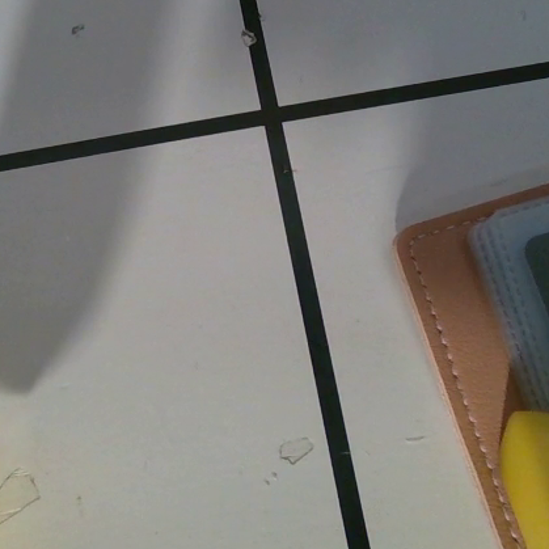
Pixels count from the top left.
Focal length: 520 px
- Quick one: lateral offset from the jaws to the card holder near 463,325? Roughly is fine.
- Right by 4 cm
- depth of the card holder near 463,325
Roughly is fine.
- 10 cm
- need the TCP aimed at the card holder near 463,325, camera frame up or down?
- Up
